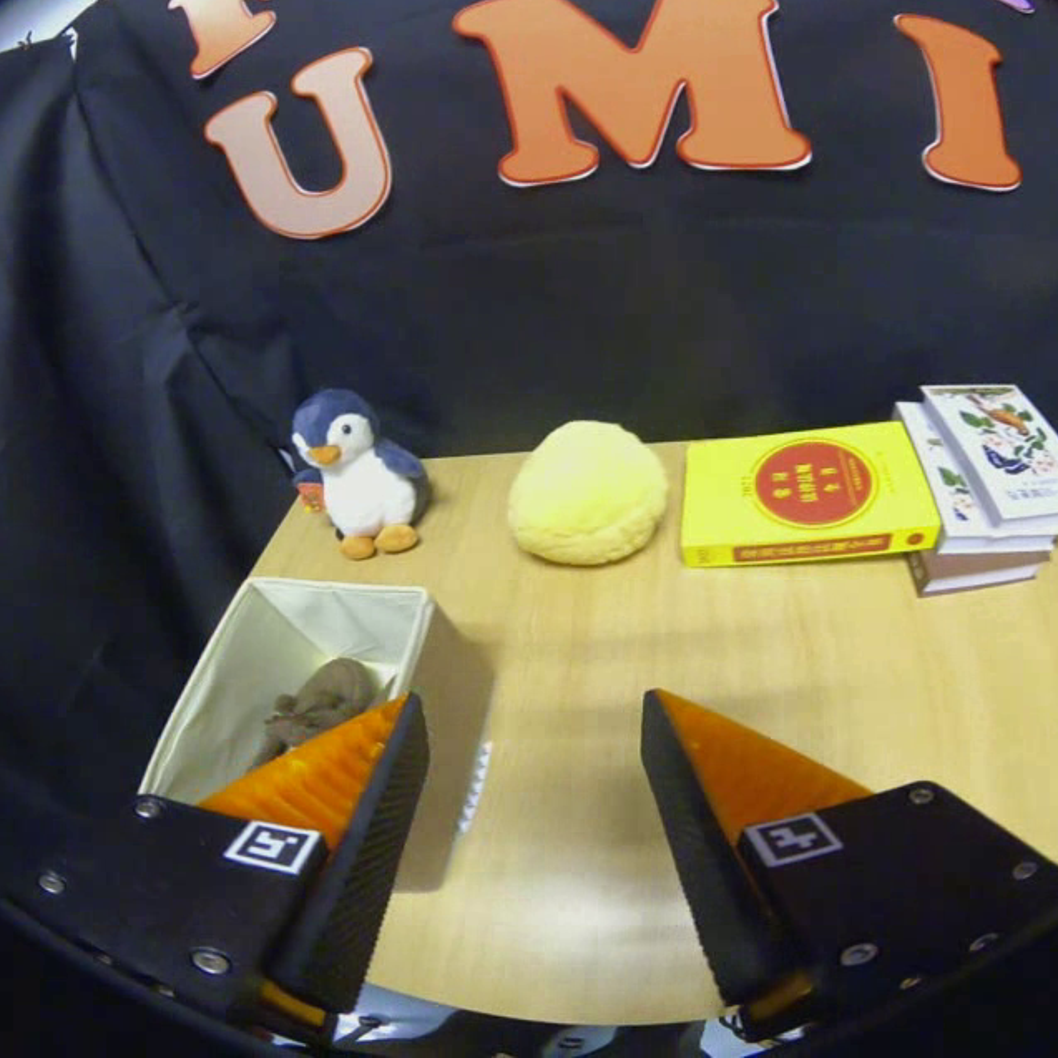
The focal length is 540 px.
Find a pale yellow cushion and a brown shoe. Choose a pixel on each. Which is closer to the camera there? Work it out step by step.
Pale yellow cushion: pixel (590, 492), depth ≈ 51.2 cm
Brown shoe: pixel (319, 701), depth ≈ 41.4 cm
Comparison: 41.4 < 51.2
Closer to the camera: brown shoe
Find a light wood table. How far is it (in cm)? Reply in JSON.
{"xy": [867, 693], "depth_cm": 37.2}
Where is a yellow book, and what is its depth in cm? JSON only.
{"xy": [806, 495], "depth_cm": 50.6}
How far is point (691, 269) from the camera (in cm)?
59.4
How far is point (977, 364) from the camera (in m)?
0.542
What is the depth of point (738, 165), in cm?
47.6
